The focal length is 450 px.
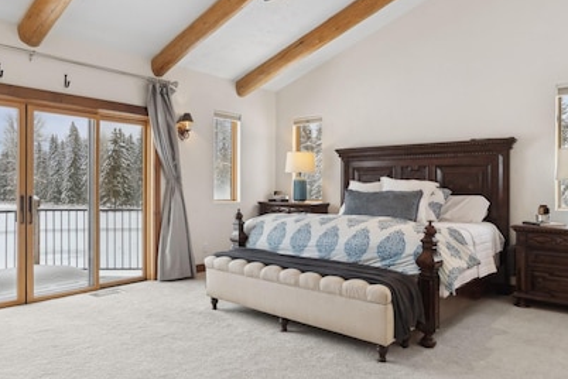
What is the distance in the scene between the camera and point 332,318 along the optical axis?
338 cm

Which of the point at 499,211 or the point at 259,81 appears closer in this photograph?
the point at 499,211

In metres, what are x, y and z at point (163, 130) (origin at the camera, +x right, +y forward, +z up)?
(-1.50, 5.40, 0.72)

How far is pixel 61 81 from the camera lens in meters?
4.54

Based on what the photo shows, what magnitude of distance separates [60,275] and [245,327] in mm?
2511

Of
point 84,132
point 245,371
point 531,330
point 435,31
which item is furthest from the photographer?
point 435,31

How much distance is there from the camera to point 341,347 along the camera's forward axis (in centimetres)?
339

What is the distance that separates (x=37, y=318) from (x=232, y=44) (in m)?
3.86

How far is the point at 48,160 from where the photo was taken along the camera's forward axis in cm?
454

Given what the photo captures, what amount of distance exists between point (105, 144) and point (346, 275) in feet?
10.7

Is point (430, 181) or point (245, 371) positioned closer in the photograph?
point (245, 371)

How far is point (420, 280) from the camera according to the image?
3.49 metres

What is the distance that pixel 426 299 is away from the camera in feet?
11.4

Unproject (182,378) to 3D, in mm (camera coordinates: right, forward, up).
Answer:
(-632, 2738, -1169)

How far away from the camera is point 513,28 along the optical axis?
5.33 m

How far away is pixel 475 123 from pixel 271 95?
3066mm

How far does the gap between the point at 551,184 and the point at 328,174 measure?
273 centimetres

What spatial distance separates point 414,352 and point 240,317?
1.50 metres

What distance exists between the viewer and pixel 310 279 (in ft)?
11.5

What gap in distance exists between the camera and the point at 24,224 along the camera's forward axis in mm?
4250

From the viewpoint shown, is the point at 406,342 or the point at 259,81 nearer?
the point at 406,342

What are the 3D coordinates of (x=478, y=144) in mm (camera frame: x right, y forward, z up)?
(2192, 5439, 512)

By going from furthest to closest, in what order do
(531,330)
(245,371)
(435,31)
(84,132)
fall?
(435,31) → (84,132) → (531,330) → (245,371)
